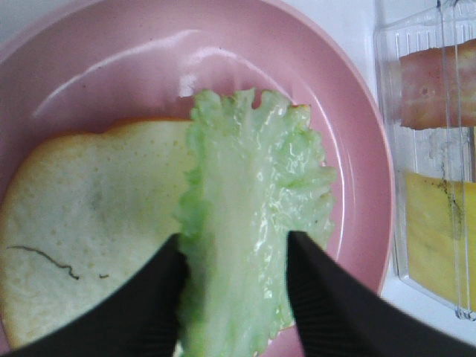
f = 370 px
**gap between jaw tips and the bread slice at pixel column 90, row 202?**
0.053 meters

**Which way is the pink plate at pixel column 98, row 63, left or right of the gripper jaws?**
left

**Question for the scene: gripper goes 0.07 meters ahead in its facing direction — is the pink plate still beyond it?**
no

